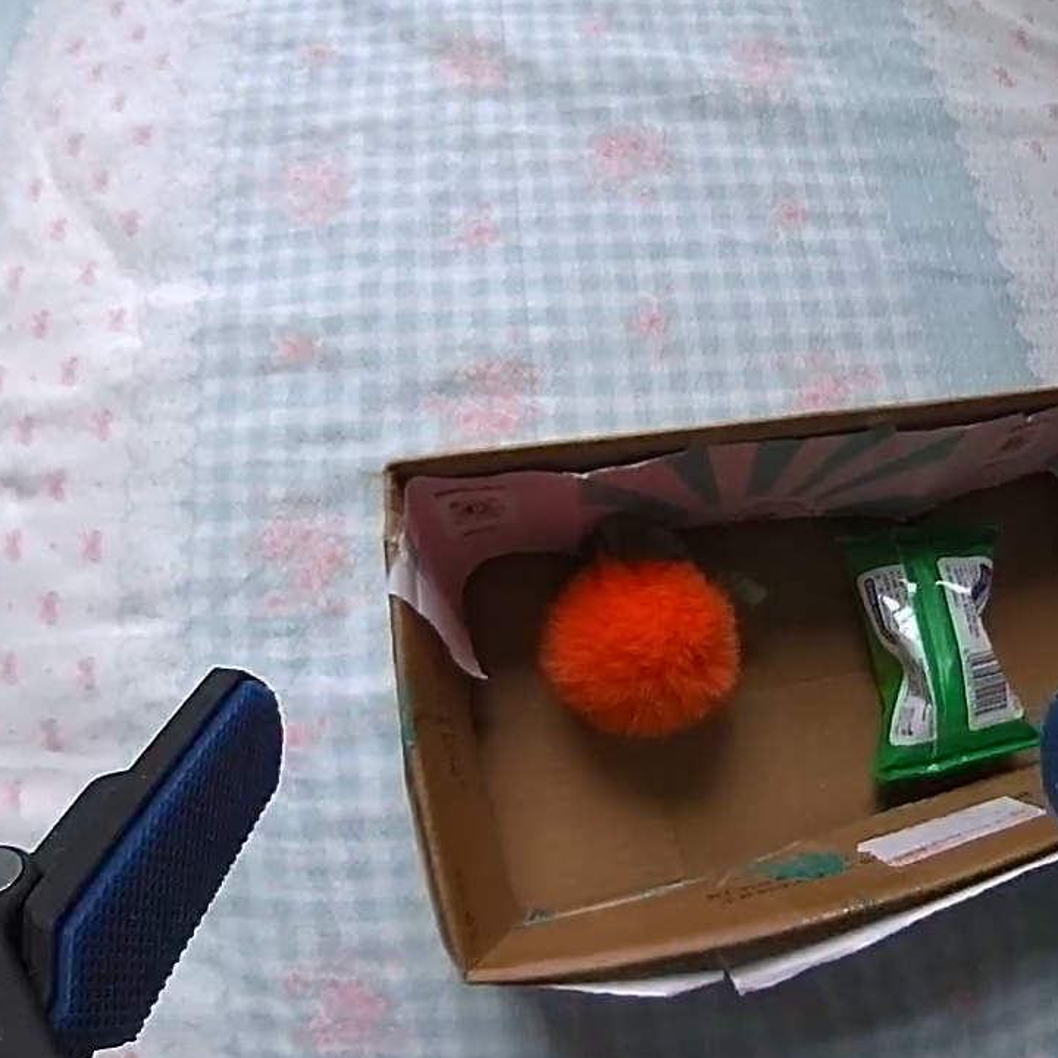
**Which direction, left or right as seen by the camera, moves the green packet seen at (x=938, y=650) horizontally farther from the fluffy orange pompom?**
right

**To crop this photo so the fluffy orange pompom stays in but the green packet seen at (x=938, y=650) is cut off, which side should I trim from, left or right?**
right

